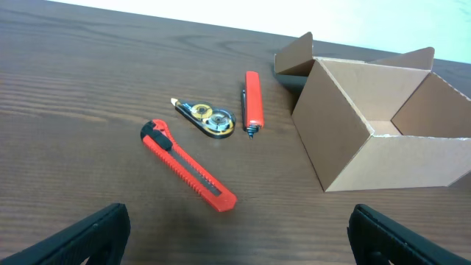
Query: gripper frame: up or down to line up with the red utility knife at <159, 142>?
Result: The gripper should go down.
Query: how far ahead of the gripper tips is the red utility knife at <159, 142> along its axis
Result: Still 169 mm.
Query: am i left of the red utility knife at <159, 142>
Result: No
